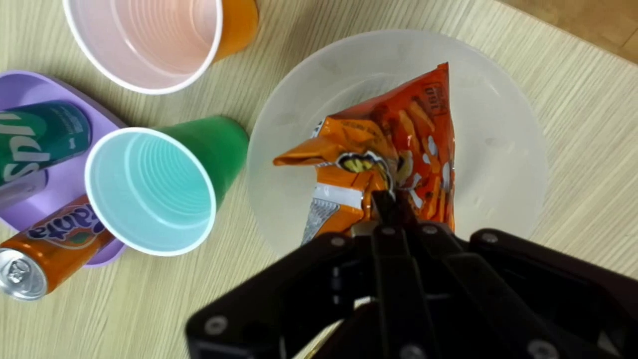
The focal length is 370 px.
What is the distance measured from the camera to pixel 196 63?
0.786ft

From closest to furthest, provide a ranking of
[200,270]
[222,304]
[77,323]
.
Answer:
[222,304] → [200,270] → [77,323]

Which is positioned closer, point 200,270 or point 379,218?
point 379,218

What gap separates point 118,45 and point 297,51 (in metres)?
0.139

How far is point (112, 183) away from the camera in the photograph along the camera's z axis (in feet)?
0.866

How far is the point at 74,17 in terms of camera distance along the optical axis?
0.651 ft

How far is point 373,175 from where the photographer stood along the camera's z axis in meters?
0.156

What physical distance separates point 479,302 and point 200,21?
0.295 m

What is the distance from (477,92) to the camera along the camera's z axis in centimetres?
28.9

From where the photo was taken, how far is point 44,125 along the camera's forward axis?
314mm

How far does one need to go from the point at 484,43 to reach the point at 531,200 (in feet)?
0.412

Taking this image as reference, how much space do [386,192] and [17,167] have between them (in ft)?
0.997

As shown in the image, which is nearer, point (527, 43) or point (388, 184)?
point (388, 184)

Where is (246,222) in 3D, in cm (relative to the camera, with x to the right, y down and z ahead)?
(-7.7, 4.4, 37.8)

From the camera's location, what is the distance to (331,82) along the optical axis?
0.281 m

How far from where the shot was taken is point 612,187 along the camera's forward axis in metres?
0.308

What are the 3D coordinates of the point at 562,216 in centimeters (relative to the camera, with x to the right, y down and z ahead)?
(21.2, 3.2, 32.2)

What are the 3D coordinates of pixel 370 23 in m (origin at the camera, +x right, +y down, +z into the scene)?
(0.039, -0.125, 0.293)

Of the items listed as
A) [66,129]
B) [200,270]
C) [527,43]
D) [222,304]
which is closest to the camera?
[222,304]

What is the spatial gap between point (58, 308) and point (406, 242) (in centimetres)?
52.6

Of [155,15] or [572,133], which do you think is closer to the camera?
[155,15]

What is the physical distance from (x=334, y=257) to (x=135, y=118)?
31.6cm

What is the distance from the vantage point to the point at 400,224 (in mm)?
137
